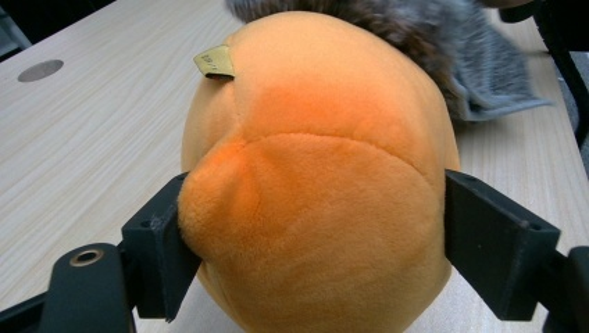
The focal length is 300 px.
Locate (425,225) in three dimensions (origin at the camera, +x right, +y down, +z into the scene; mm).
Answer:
(31, 14, 70)

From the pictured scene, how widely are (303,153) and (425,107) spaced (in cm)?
3.8

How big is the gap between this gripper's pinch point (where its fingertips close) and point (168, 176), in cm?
13.9

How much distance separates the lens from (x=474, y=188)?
0.243 ft

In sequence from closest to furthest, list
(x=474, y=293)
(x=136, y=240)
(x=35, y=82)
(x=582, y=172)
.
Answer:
(x=136, y=240) < (x=474, y=293) < (x=582, y=172) < (x=35, y=82)

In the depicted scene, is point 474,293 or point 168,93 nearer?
point 474,293

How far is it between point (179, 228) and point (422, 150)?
0.058 meters

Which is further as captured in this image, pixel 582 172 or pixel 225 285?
pixel 582 172

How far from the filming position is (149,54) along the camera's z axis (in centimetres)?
34.5

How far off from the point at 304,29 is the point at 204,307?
0.447 feet

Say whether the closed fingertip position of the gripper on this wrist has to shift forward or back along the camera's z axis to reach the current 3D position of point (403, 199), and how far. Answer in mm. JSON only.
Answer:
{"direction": "back", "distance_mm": 47}

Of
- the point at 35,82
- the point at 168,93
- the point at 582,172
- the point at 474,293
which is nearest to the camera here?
the point at 474,293

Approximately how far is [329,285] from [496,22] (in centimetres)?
35.0

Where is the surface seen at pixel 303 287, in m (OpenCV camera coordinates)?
(0.002, 0.027, 0.067)

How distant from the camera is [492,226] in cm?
6.8

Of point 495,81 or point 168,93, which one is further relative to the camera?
point 168,93

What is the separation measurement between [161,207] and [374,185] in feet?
0.160

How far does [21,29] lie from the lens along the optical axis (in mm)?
1554

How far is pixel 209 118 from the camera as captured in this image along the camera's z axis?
0.071 metres

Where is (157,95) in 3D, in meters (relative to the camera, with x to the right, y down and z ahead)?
(-0.130, -0.068, 0.285)

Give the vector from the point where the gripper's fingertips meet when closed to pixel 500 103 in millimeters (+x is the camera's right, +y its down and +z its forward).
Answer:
(117, -46, 70)

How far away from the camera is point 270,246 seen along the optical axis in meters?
0.065

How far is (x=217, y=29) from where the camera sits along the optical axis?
0.369m

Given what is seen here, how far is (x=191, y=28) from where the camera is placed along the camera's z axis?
381 mm

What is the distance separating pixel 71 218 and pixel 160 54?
21.7 centimetres

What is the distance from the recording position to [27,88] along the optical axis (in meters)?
0.328

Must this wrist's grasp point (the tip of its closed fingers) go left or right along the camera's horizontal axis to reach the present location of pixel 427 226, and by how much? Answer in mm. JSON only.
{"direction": "right", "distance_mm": 21}
